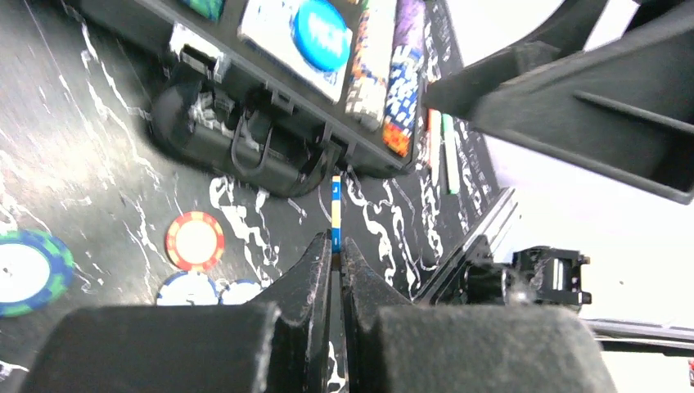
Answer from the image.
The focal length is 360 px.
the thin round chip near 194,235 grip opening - 39 mm
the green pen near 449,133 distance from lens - 534 mm
